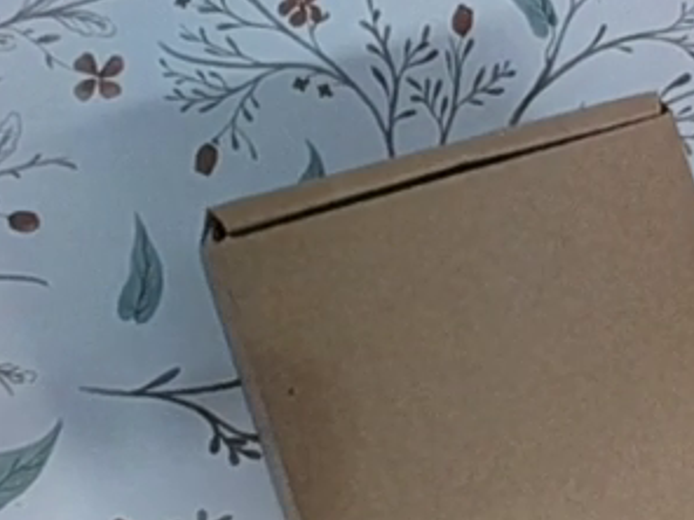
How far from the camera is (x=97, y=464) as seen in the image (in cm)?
19.1

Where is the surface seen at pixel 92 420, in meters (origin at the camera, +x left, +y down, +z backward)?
(0.063, 0.041, -0.191)

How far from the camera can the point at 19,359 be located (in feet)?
0.62

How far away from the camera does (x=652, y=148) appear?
16.1 centimetres

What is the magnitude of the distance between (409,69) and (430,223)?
0.08 metres

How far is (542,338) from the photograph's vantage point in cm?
15.1

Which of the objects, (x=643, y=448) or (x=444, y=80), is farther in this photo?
(x=444, y=80)

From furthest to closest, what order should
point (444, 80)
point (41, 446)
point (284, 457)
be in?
point (444, 80) > point (41, 446) > point (284, 457)

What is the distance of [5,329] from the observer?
188 millimetres

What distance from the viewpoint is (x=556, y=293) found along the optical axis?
6.01 inches

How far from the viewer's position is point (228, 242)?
0.14m

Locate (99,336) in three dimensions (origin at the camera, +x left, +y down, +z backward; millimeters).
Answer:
(62, 20, -193)

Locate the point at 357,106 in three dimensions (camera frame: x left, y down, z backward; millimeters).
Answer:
(-3, -41, -211)

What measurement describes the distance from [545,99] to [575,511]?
0.12 meters

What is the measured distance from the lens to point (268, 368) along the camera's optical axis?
0.461 feet

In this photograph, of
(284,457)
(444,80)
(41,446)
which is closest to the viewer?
(284,457)

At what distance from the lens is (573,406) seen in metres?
0.15

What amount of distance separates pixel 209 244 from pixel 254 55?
0.08 m

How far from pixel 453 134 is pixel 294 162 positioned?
4.5 centimetres

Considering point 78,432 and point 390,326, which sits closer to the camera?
point 390,326

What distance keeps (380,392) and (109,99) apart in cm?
10.8

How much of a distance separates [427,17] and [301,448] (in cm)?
13.1

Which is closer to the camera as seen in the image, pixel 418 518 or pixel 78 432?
pixel 418 518
